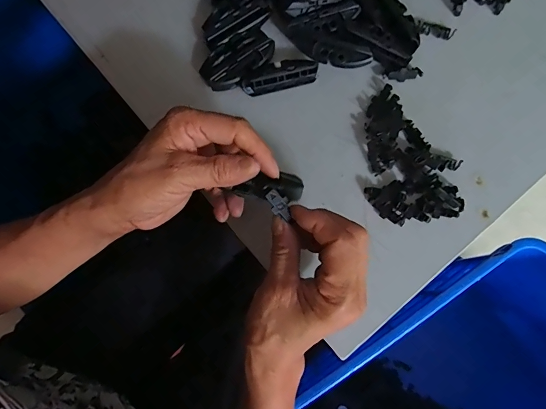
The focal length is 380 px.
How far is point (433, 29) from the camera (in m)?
0.356
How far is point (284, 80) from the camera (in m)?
0.341
